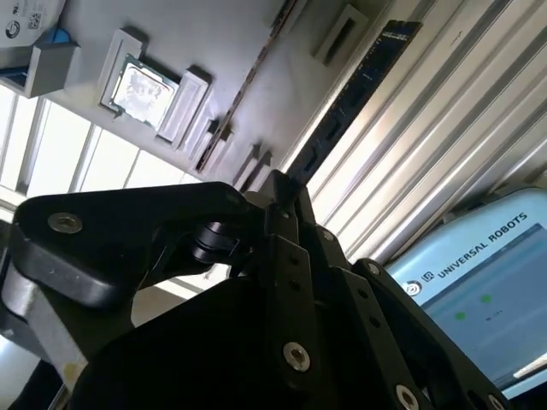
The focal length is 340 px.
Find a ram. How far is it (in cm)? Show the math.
Pixel: (350, 97)
Edges: (298, 179), (406, 22)
Span in the image = sqrt((406 - 298)^2 + (179 - 22)^2) = 191 px
Actual span ≈ 7.2 cm
Distance = focal length * actual span / span in the image = 340 * 7.2 / 191 = 12.8 cm
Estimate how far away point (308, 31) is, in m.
0.218
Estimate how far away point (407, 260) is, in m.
0.279
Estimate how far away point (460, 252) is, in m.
0.269
